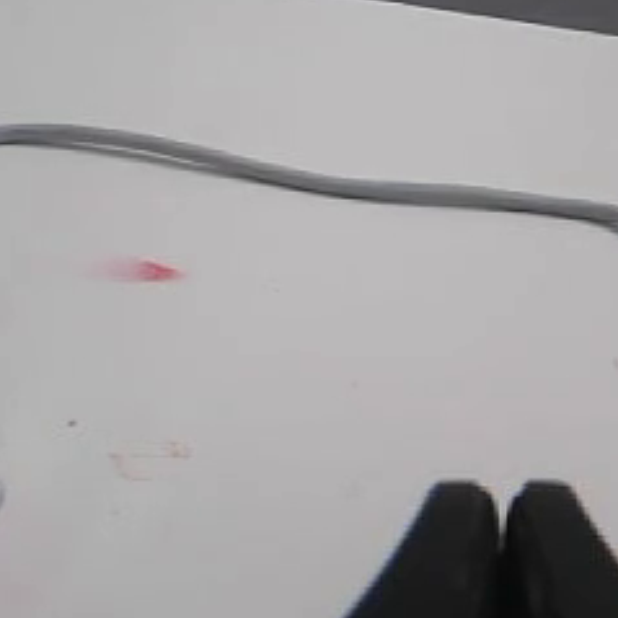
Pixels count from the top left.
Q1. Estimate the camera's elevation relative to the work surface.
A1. 27.0 cm

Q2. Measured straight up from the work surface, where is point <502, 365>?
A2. 0.0 cm

